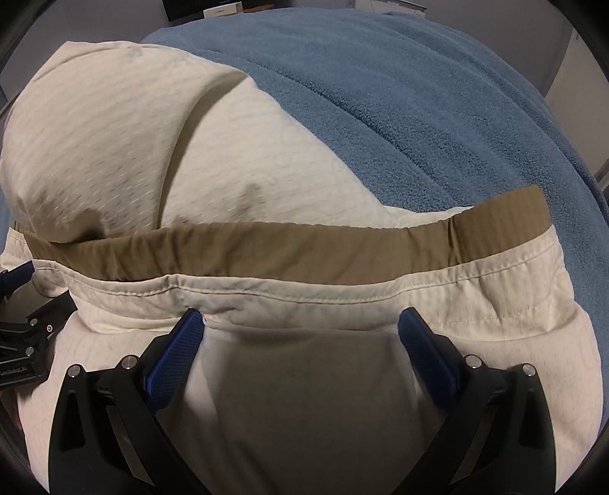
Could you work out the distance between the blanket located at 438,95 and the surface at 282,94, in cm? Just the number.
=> 12.8
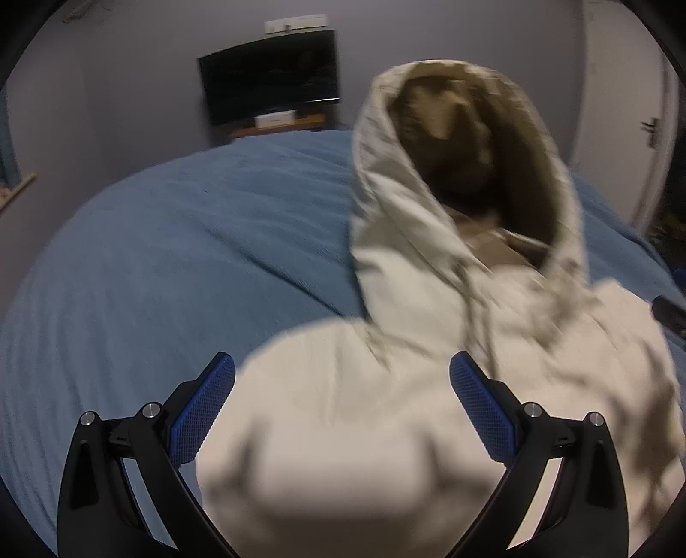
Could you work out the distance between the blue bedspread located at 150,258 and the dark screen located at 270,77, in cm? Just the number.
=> 122.1
